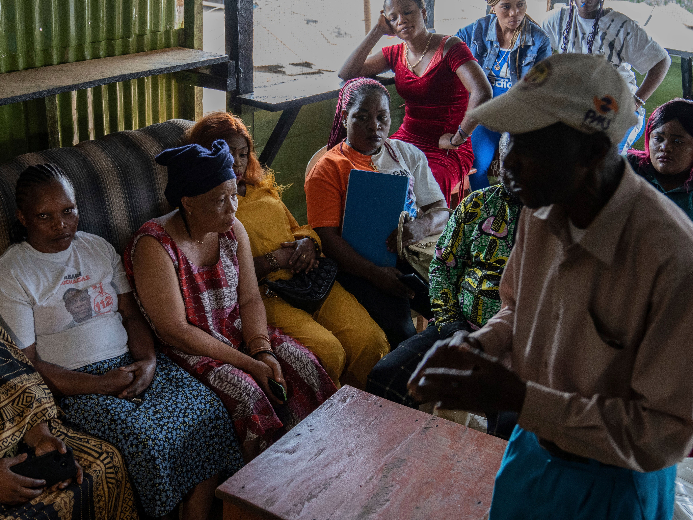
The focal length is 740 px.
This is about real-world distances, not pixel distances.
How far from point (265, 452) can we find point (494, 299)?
3.57 feet

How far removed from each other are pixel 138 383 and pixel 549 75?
1762 millimetres

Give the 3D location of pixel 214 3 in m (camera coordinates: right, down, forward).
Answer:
(-0.69, -1.34, 3.85)

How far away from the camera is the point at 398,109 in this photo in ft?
17.2

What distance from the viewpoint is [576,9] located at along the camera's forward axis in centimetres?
468

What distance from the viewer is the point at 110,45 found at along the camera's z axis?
10.9 ft

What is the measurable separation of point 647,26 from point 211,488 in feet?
17.6

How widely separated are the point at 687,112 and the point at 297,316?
1.66 metres

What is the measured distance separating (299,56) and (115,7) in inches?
53.6

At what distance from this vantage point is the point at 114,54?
3362mm

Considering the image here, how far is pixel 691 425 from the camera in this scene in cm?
117

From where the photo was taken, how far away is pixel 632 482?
132cm

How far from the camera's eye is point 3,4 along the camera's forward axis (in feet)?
9.22

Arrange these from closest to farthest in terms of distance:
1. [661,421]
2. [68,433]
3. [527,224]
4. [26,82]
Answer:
[661,421], [527,224], [68,433], [26,82]

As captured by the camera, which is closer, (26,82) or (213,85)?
(26,82)

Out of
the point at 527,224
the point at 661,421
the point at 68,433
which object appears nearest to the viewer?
the point at 661,421

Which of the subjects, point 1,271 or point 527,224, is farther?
point 1,271

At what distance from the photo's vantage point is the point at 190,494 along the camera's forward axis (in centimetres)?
242

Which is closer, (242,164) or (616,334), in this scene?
(616,334)

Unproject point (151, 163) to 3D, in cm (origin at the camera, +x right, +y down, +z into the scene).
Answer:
(-80, -39, 300)

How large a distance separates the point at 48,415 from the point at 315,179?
5.02 ft

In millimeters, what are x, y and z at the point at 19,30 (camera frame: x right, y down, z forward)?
(-1311, -921, 2912)

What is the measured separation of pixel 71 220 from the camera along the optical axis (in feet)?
8.13
